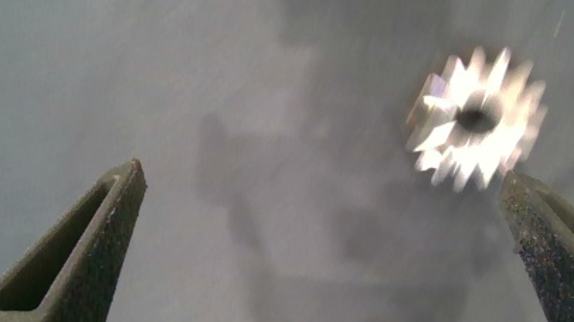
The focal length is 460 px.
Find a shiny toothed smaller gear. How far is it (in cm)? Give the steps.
Pixel: (477, 112)
Endpoints: (448, 176), (510, 52)
Apparent span = √((510 − 448)² + (176 − 52)²) = 139 px
Real span ≈ 5.1 cm
Distance from the camera = focal length × real span ÷ apparent span = 460 × 5.1 ÷ 139 = 16.9 cm
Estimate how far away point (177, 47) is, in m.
0.182
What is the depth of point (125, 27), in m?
0.182
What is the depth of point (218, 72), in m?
0.184
